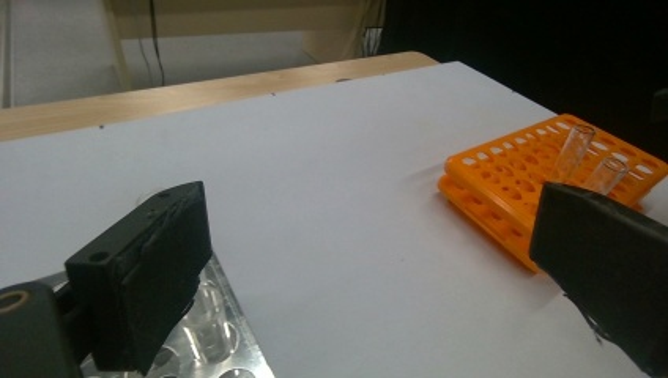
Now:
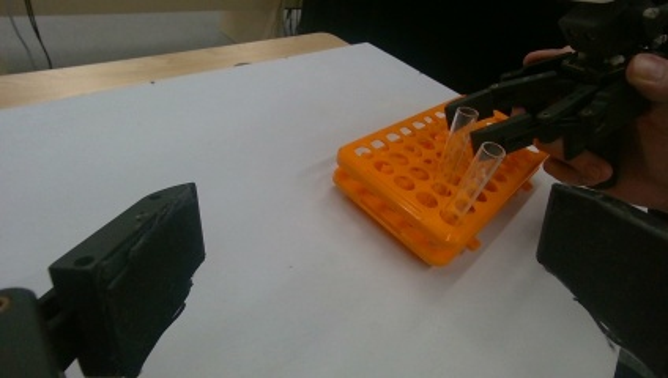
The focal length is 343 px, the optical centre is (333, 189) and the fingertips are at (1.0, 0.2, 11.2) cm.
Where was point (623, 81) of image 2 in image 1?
out of view
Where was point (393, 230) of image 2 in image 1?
[497, 237]
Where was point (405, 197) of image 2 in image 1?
[513, 206]
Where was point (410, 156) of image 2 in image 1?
[515, 169]
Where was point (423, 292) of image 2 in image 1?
[525, 297]
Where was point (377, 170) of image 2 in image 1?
[484, 179]
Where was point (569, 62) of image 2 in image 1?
out of view
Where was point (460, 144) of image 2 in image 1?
[574, 159]
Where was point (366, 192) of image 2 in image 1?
[471, 200]
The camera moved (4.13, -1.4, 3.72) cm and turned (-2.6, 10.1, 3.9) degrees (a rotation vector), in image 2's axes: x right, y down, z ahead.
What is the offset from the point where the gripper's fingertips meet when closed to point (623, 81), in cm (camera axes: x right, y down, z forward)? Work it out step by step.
In image 1: out of view, so can't triangulate
Depth by eye ≈ 22.6 cm
Right of the camera ≈ 19.3 cm
Down from the camera ≈ -7.2 cm
From the fingertips = (right, down, depth) − fingertips = (19.3, -7.2, 22.6) − (1.0, 0.2, 11.2) = (18.3, -7.4, 11.4) cm
Between the fingers? no
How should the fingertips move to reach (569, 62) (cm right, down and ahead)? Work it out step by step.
In image 1: out of view, so can't triangulate
Depth by eye ≈ 25.5 cm
Right of the camera ≈ 17.7 cm
Down from the camera ≈ -9.6 cm
From the fingertips = (right, down, depth) − fingertips = (17.7, -9.6, 25.5) − (1.0, 0.2, 11.2) = (16.7, -9.8, 14.3) cm
Between the fingers? no
